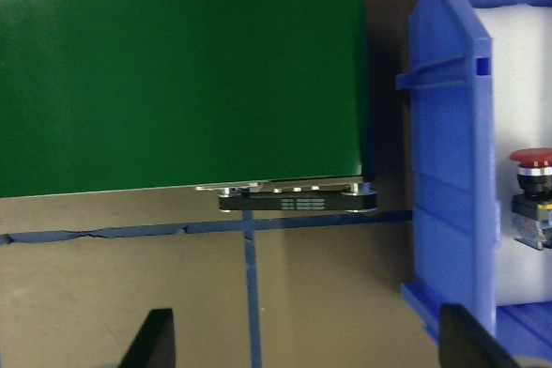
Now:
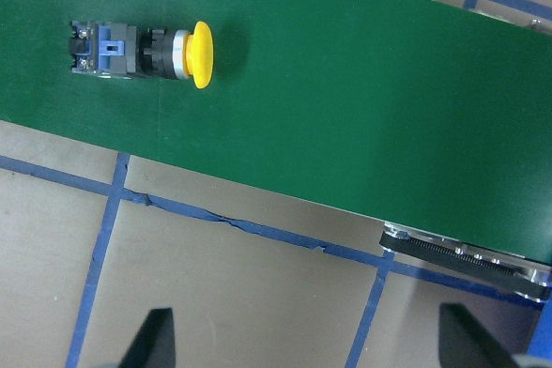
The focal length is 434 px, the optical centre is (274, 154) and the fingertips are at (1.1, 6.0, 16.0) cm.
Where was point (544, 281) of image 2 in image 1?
[366, 190]
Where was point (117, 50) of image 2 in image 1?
out of view
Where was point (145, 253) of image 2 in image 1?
[25, 287]
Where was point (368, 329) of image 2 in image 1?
[257, 289]
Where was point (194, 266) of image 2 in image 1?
[75, 284]
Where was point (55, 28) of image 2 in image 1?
out of view
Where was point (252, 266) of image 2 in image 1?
[126, 267]
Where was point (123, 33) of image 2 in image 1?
out of view
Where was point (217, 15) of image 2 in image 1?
out of view
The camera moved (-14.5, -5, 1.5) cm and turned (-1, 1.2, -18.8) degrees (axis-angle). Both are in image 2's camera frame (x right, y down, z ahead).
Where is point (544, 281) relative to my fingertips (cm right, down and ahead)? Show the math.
Match in image 1: (366, 190)
Lens distortion: small
Without the rotation = (366, 190) rotated by (1, -1.2, 18.8) degrees = (341, 208)
Shift in x = 341 - 544 = -203 px
Pixels from centre = 341 - 274 = 67 px
Depth = (focal length * move right - pixels from centre * move ahead) / shift = (434 * (-14.5) - 67 * 1.5) / (-203) = (-6293 - 100.5) / (-203) = -6393.5 / (-203) = 31.5 cm
Right of the camera = (x - centre x) * depth / focal length = (544 - 274) * 31.5 / 434 = 19.6 cm
Down from the camera = (y - centre y) * depth / focal length = (281 - 154) * 31.5 / 434 = 9.2 cm
Offset = (right, down, depth) - fingertips = (19.6, 9.2, 31.5) - (1.1, 6.0, 16.0) = (18.5, 3.2, 15.5) cm
Between the fingers? no
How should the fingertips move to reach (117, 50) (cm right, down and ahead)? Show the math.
Match in image 1: out of view, so can't triangulate
Estimated depth ~ 25.3 cm
Right of the camera = (x - centre x) * depth / focal length = (117 - 274) * 25.3 / 434 = -9.2 cm
Down from the camera = (y - centre y) * depth / focal length = (50 - 154) * 25.3 / 434 = -6.1 cm
Offset = (right, down, depth) - fingertips = (-9.2, -6.1, 25.3) - (1.1, 6.0, 16.0) = (-10.3, -12.1, 9.3) cm
Between the fingers? no
